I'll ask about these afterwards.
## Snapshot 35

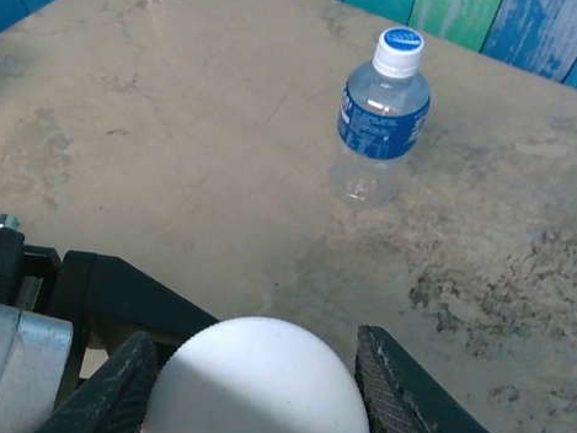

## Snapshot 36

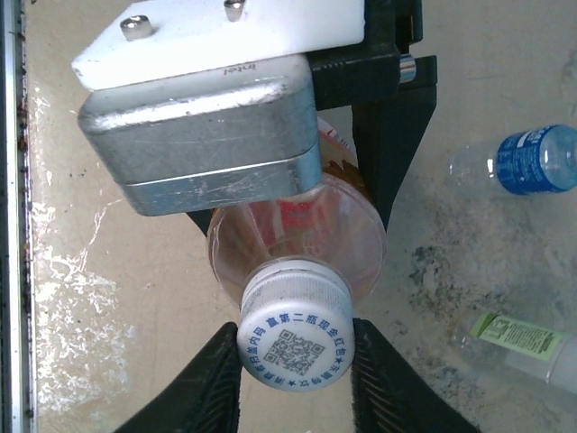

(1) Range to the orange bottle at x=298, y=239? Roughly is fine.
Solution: Roughly 12 cm.
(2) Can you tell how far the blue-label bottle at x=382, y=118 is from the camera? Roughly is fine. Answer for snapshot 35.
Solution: About 34 cm.
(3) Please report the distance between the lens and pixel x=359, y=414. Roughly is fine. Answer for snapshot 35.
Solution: It's 8 cm away.
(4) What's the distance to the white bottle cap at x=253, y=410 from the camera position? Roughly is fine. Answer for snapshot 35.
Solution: Somewhere near 8 cm.
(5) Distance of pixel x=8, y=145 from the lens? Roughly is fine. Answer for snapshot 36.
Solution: Its depth is about 29 cm.
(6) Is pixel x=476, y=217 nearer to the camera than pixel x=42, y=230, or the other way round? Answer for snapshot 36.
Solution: Should be pixel x=42, y=230.
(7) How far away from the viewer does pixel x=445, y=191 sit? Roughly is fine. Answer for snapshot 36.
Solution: Its depth is about 42 cm.
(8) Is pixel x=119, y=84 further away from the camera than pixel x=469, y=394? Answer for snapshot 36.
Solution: no
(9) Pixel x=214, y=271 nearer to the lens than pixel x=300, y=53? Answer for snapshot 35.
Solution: yes
